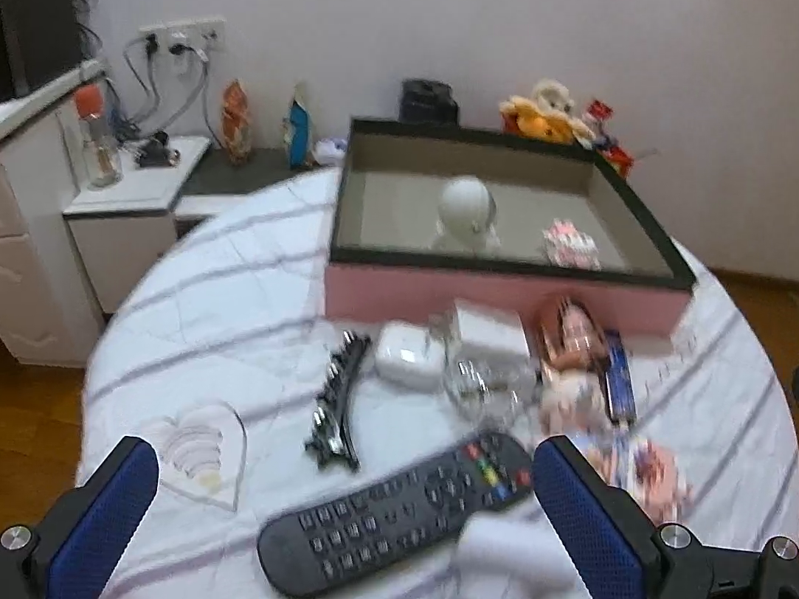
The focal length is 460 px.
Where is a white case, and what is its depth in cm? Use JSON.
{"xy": [408, 348], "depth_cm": 27.3}
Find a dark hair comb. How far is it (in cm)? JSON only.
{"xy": [341, 403], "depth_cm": 25.1}
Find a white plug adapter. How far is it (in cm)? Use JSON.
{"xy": [500, 577], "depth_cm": 15.6}
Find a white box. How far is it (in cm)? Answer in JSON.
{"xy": [493, 330], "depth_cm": 27.8}
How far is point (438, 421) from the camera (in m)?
0.25
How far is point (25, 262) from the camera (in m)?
0.86
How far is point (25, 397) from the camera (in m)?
1.07
